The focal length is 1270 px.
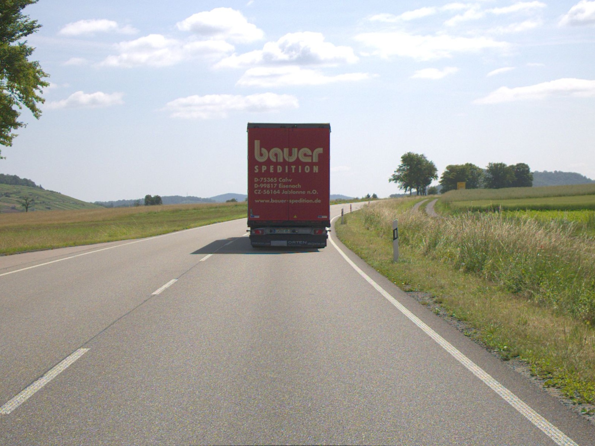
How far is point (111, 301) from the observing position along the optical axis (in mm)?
19448

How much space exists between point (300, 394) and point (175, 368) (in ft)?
6.00

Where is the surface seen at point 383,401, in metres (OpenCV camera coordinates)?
(0.68, 1.38, 9.96)

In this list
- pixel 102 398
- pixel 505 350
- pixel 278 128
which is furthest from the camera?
pixel 278 128

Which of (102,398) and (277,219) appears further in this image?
(277,219)

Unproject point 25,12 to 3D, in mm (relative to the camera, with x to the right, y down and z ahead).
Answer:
(-7719, -5936, 36053)

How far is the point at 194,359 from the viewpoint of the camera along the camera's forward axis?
12382 millimetres

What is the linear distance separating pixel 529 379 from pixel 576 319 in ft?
21.8

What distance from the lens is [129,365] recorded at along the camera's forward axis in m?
11.9

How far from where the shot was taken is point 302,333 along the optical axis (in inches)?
584

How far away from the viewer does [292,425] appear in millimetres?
8819

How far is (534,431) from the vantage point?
8.64 metres

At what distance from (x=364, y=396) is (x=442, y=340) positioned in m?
4.29

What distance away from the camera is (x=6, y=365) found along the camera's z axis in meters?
11.8

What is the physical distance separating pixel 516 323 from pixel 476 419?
7.14 metres

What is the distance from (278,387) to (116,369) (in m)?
1.78

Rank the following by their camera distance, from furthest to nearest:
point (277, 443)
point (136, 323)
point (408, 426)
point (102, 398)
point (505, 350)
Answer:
point (136, 323) > point (505, 350) > point (102, 398) > point (408, 426) > point (277, 443)

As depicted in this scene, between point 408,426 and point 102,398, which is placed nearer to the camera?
point 408,426

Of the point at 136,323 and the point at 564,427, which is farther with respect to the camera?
the point at 136,323

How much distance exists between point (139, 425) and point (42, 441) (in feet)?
2.62

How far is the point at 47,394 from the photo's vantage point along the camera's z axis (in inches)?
400

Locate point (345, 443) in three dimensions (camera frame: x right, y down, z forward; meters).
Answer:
(0.30, 1.40, 8.16)

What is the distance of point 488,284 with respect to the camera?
24.2 m
